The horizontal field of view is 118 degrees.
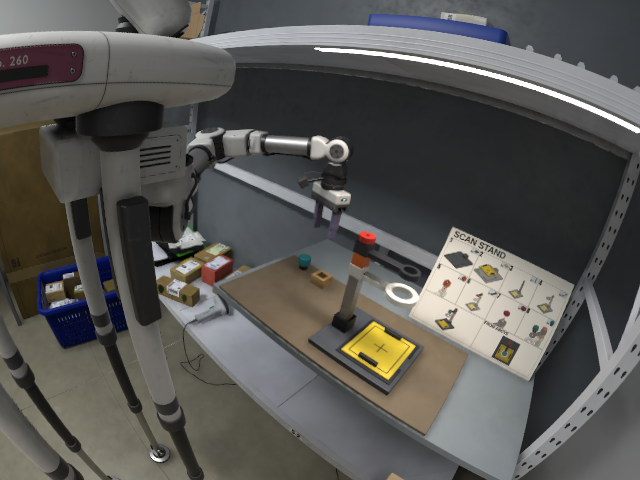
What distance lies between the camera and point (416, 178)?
3.449 feet

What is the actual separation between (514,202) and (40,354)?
95.31 inches

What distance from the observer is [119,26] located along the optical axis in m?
0.309

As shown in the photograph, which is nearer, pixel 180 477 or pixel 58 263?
pixel 180 477

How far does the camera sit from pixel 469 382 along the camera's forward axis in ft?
2.185

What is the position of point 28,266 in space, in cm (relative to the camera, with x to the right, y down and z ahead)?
(-180.5, 16.4, 131.4)

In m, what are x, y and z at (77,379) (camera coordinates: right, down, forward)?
(-1.301, 0.748, 1.187)

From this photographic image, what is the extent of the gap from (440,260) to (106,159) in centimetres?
85.8

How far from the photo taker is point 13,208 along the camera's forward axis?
3.744 feet

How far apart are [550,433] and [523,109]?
0.821 meters

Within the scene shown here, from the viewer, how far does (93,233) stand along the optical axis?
164.7 cm

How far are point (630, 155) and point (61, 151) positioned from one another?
1.188 m

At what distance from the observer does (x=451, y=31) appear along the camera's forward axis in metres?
0.454

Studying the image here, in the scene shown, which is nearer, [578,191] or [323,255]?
[578,191]

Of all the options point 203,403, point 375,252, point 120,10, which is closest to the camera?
point 120,10

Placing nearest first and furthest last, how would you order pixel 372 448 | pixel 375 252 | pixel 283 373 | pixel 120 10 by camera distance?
pixel 120 10, pixel 375 252, pixel 372 448, pixel 283 373

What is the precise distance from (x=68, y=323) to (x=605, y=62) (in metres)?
2.567

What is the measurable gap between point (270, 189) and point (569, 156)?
48.16 inches

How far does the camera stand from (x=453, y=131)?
0.922m

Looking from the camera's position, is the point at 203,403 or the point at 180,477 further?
the point at 203,403

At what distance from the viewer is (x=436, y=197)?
1021 millimetres

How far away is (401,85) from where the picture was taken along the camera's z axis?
0.987 meters

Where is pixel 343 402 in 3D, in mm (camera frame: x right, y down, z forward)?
(92, 636, 1099)
